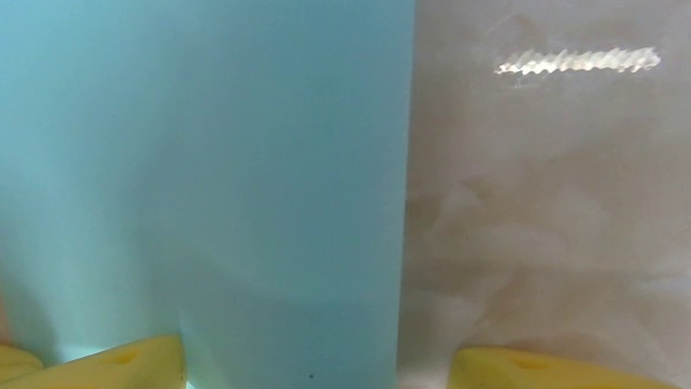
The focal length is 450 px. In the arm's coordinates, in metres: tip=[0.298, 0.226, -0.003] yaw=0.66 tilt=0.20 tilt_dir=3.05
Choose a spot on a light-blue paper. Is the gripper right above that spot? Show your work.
Light-blue paper: pixel (183, 74)
Going straight down, the gripper lands at: (326, 356)
Gap right in the picture ≈ -0.021 m
Gap up in the picture ≈ 0.058 m
Picture right, in the arm's axes = (cos(yaw), sin(yaw)) = (cos(0.66), sin(0.66)) = (0.790, 0.613)
Picture up, in the arm's axes = (-sin(yaw), cos(yaw)) = (-0.613, 0.790)
Move = gap right × picture right + gap up × picture up = -0.021 × (0.790, 0.613) + 0.058 × (-0.613, 0.790) = (-0.052, 0.033) m
Goal = tip + move = (0.298, 0.226) + (-0.052, 0.033) = (0.246, 0.259) m
Distance to move = √((-0.052)² + 0.033²) = 0.062 m
Lined up (within 0.02 m)? 0.062 ≥ 0.02, so no
